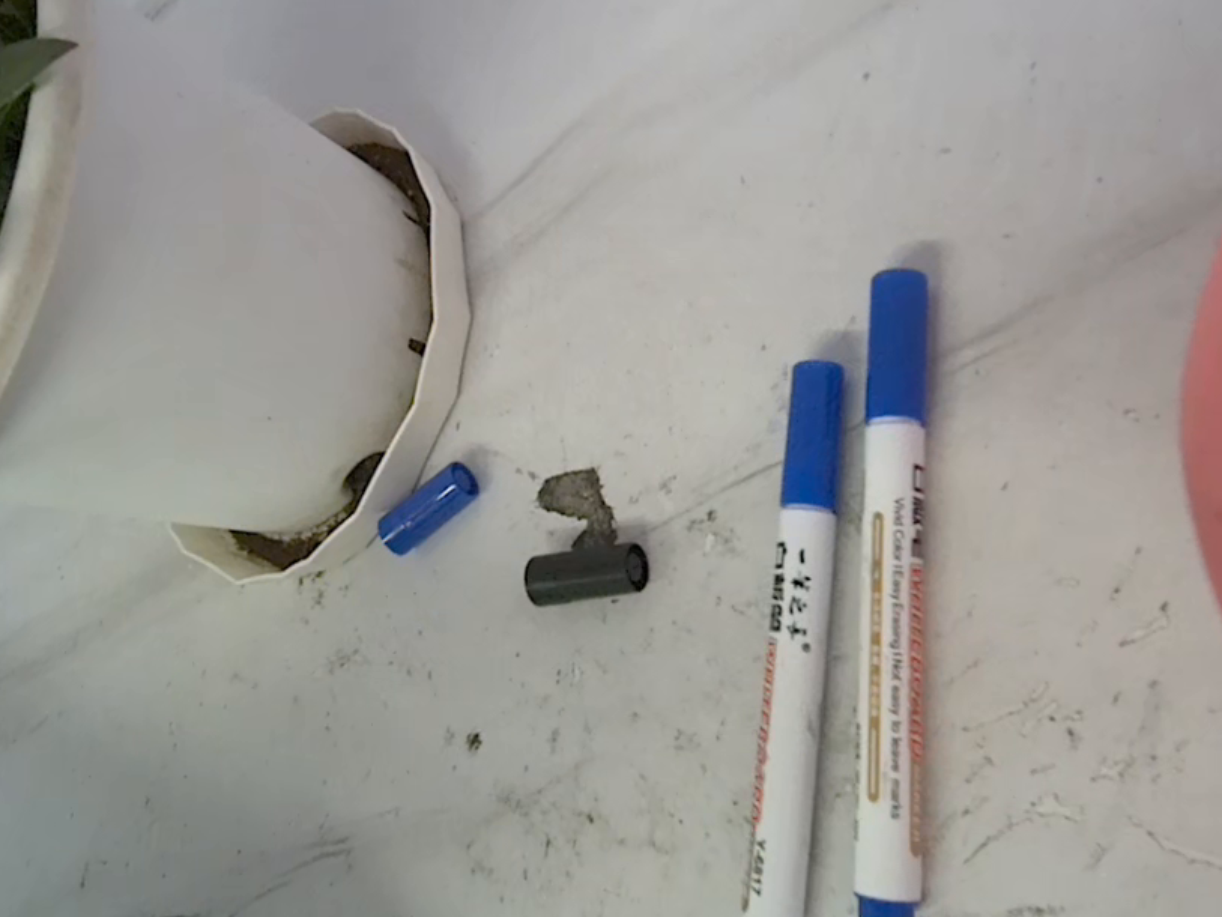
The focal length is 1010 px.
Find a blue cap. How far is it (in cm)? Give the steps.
Position in the image: (902, 290)
Edge pixels: (897, 269), (897, 418)
Span in the image = 418 - 269 = 149 px
Real span ≈ 3.3 cm
Distance from the camera = focal length * real span / span in the image = 1010 * 3.3 / 149 = 22.4 cm
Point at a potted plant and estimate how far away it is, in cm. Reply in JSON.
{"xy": [0, 259], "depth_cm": 22.2}
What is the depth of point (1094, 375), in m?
0.219
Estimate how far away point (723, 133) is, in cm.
29.0
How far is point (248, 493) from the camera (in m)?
0.323
